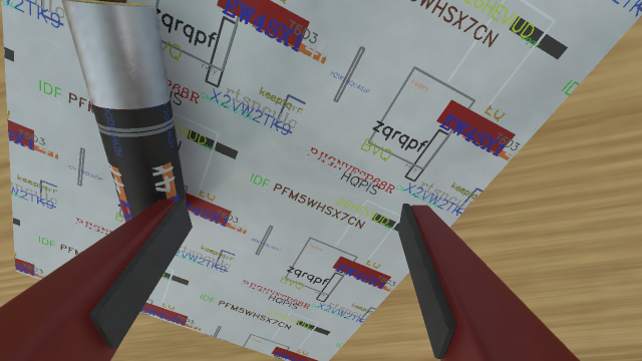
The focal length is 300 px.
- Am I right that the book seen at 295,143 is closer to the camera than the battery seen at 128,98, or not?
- no
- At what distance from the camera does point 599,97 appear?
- about 9.9cm
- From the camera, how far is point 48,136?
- about 9.8cm
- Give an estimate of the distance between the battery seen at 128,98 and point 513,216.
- about 13.9cm
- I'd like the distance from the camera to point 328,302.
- about 12.9cm
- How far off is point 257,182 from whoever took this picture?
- about 10.2cm
